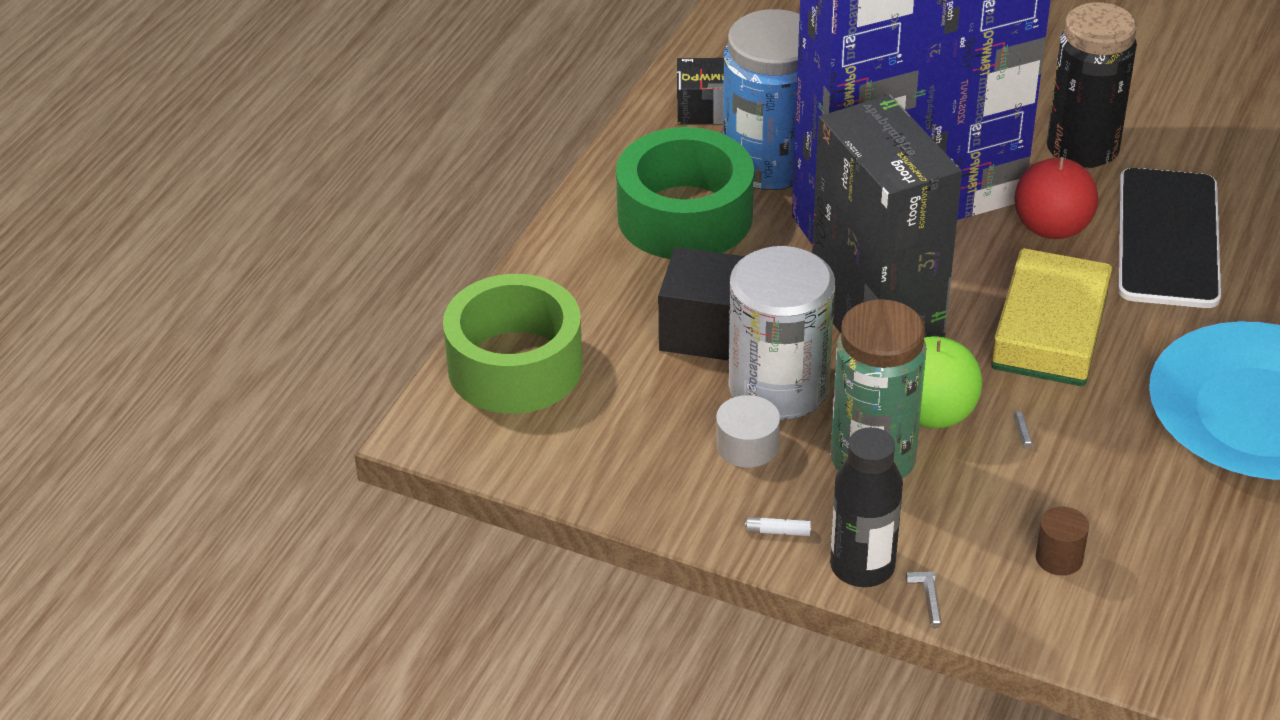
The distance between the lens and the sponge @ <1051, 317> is 5.5 feet.
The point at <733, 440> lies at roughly 5.2 feet from the camera.
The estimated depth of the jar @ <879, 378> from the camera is 5.0 feet.
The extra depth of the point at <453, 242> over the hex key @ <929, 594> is 5.0 feet.
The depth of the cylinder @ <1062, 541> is 4.9 feet.
